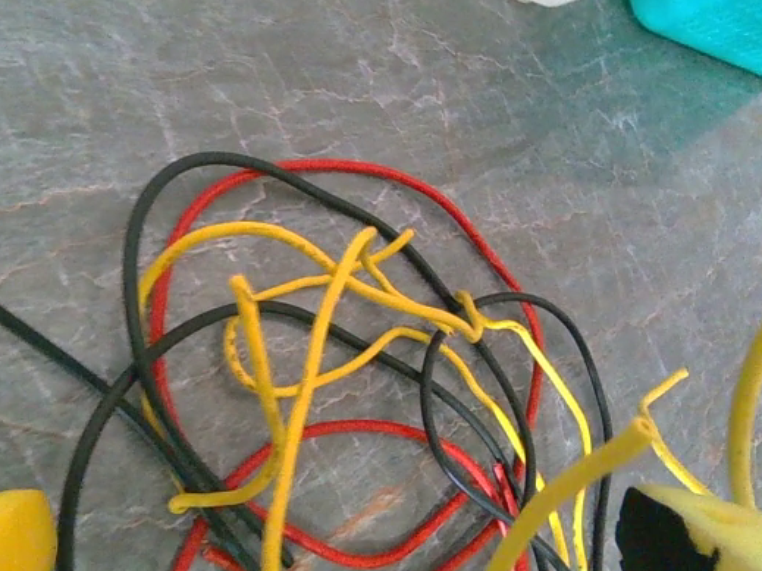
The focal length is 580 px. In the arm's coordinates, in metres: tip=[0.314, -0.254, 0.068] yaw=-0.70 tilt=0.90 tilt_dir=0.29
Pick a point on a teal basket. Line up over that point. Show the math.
Teal basket: at (728, 5)
Spot straight below the gripper: (215, 500)
Error right in the image ~ 0.236 m
Error up in the image ~ 0.218 m
Image right, in the arm's axes = (cos(yaw), sin(yaw)) = (cos(-0.70), sin(-0.70)) = (0.765, -0.644)
Image up, in the arm's axes = (-sin(yaw), cos(yaw)) = (0.644, 0.765)
Move = error right * image right + error up * image up = 0.236 * (0.765, -0.644) + 0.218 * (0.644, 0.765) = (0.321, 0.015) m
Goal = tip + move = (0.314, -0.254) + (0.321, 0.015) = (0.635, -0.239) m
Distance to move = sqrt(0.321**2 + 0.015**2) = 0.321 m
Lined up to begin with (within 0.02 m)? 0.321 >= 0.02, so no
